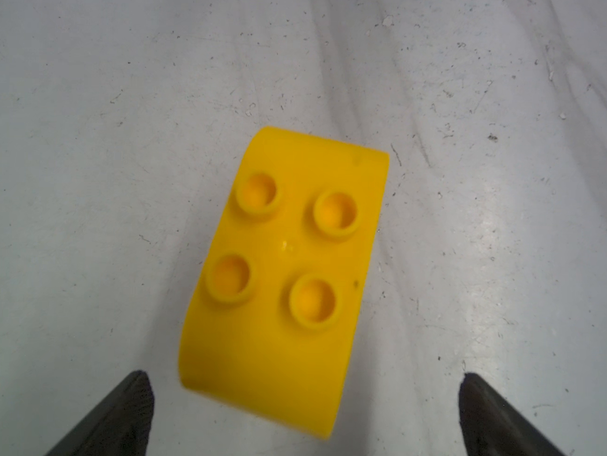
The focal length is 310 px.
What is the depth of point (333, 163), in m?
0.073
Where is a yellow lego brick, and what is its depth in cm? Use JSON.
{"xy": [275, 302], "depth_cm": 6.5}
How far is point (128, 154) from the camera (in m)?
0.173
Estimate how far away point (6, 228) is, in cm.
16.3
